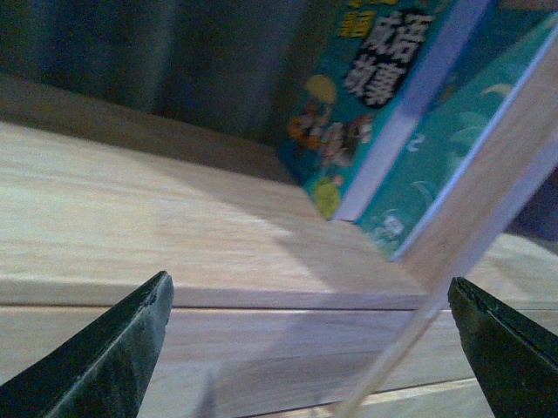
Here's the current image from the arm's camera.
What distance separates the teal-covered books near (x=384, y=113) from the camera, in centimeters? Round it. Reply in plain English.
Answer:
Around 30 cm.
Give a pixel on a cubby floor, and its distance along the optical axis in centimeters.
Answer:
(x=174, y=225), 24 cm
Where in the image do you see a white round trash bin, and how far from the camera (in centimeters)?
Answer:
I can't see the white round trash bin here.
